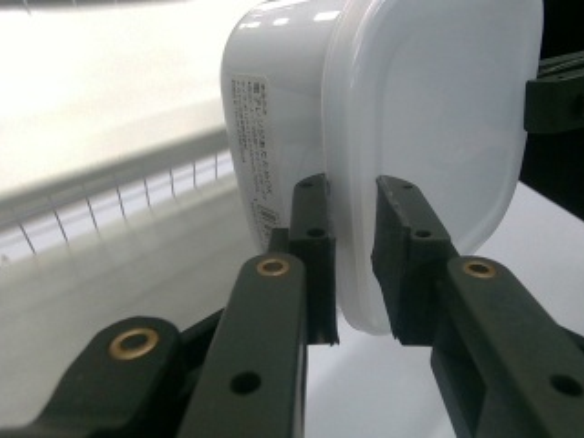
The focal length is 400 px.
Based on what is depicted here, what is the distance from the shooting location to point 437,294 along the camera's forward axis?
0.080 m

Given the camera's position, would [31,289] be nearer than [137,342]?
No

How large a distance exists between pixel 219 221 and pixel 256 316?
0.344 m

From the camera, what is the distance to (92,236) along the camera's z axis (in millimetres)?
369

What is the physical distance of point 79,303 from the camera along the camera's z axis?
32.2cm

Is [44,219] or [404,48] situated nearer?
[404,48]

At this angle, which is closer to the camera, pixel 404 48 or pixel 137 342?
pixel 137 342

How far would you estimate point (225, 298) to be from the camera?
34.3cm

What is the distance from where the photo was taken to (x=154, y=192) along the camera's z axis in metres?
0.422

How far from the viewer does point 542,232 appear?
1.556ft

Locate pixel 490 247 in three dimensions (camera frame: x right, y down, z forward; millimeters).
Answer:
(231, 33, 442)

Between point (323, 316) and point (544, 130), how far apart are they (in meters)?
0.145

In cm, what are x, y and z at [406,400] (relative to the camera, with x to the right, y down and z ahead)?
(9.2, 14.7, 31.1)

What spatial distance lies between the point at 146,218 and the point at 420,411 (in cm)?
29.7

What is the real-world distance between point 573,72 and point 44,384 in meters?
0.354

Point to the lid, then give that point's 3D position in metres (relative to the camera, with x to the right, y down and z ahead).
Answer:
[437, 137], at (0.062, -0.035, 0.164)

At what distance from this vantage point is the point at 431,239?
0.081m

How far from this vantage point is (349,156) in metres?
0.123
